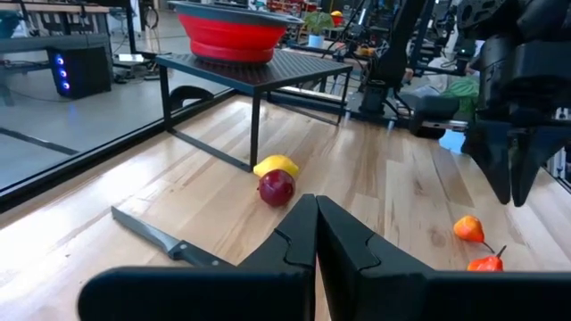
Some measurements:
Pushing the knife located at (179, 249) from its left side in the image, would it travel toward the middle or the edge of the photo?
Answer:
the middle
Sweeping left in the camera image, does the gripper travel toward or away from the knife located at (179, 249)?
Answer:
toward
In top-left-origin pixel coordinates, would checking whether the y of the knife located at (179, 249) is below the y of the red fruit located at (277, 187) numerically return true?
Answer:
no
